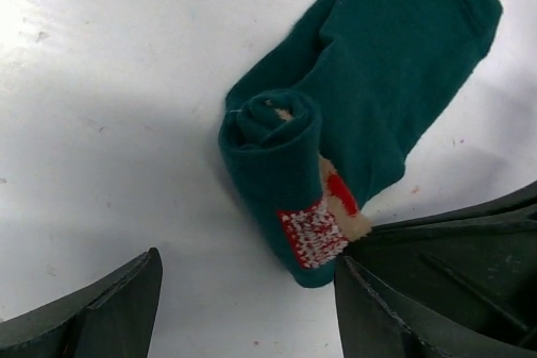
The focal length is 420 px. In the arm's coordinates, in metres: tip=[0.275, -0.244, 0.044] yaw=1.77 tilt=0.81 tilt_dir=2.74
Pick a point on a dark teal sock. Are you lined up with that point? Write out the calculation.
Dark teal sock: pixel (375, 60)
Going straight down, the gripper lands at: (210, 238)
Offset right in the image ≈ 0.077 m
Offset up in the image ≈ 0.076 m
Image right, in the arm's axes = (cos(yaw), sin(yaw)) = (cos(1.77), sin(1.77)) = (-0.198, 0.980)
Image up, in the arm's axes = (-sin(yaw), cos(yaw)) = (-0.980, -0.198)
Move = offset right × image right + offset up × image up = 0.077 × (-0.198, 0.980) + 0.076 × (-0.980, -0.198) = (-0.090, 0.060) m
Goal = tip + move = (0.275, -0.244) + (-0.090, 0.060) = (0.185, -0.184) m
Distance to move = √((-0.090)² + 0.060²) = 0.108 m
Lined up (within 0.02 m)? 0.108 ≥ 0.02, so no
